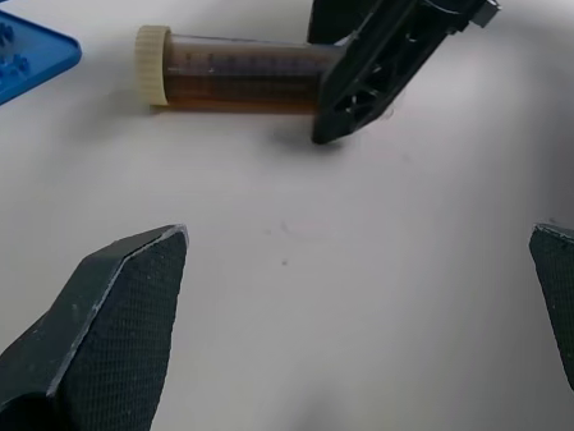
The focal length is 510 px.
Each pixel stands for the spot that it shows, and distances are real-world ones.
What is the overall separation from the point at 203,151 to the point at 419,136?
0.092 meters

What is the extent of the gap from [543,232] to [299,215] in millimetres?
99

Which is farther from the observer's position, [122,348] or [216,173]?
[216,173]

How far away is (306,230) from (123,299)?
108mm

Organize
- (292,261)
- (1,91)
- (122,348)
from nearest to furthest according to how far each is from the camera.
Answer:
(122,348)
(292,261)
(1,91)

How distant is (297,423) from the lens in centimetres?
13.1

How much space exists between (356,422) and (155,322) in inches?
2.76

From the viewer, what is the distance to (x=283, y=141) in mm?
212

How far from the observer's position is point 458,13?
166mm

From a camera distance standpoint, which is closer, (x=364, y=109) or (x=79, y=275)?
(x=79, y=275)

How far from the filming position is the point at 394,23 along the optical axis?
0.169m

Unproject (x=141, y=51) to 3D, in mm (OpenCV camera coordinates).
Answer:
(-61, -69, 214)

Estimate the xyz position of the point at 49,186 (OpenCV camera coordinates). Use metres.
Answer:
(-0.087, -0.011, 0.190)

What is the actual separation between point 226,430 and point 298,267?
0.055 metres

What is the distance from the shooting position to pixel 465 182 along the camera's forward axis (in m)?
0.197

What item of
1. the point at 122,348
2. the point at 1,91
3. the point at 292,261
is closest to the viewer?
the point at 122,348

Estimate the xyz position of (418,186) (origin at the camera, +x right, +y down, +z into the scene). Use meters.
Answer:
(0.051, -0.012, 0.194)

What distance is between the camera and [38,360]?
0.060 metres

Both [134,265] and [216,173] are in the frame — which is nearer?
[134,265]

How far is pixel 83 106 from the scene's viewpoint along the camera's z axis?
22.7 centimetres

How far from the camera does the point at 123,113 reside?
0.223m

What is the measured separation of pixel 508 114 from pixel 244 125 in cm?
12.4

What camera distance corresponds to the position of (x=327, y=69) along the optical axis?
198 mm
